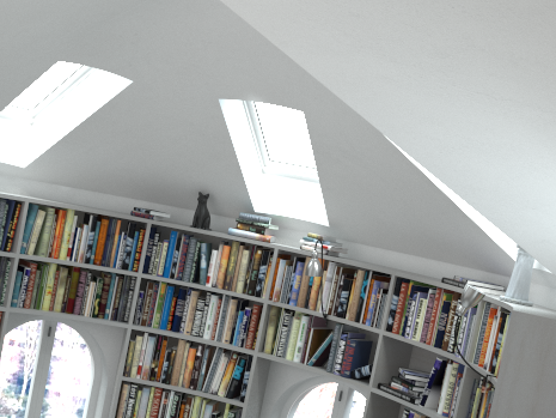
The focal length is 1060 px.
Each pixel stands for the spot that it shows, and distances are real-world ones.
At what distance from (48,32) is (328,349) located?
116 inches

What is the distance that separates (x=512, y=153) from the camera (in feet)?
12.6

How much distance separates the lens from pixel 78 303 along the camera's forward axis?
24.6ft

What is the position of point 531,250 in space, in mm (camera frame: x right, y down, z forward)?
(1052, 178, 4540)

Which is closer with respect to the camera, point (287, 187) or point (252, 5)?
point (252, 5)

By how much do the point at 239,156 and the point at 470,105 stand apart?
3733 mm

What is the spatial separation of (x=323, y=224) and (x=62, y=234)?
1.85 meters

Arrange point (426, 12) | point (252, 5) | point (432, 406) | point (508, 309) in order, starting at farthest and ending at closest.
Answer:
point (432, 406), point (508, 309), point (252, 5), point (426, 12)

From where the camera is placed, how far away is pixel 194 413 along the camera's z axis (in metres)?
7.59

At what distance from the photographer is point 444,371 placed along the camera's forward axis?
21.5ft

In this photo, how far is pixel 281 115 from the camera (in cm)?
2102

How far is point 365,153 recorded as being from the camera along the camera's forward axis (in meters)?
6.55

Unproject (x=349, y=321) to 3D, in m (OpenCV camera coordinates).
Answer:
(0.48, 0.76, 7.16)

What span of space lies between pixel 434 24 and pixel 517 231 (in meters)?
1.39

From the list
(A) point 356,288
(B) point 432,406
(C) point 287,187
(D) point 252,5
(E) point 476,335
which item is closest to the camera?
(D) point 252,5

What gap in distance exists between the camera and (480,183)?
414cm

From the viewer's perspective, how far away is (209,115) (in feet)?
22.7

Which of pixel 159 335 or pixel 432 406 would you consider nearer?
pixel 432 406

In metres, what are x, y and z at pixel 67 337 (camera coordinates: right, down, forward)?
(-5.02, 3.05, 24.86)

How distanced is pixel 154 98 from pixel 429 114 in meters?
3.31

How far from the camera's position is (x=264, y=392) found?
781 centimetres

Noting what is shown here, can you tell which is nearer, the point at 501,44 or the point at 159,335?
the point at 501,44

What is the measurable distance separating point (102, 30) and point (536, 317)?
2.84 metres
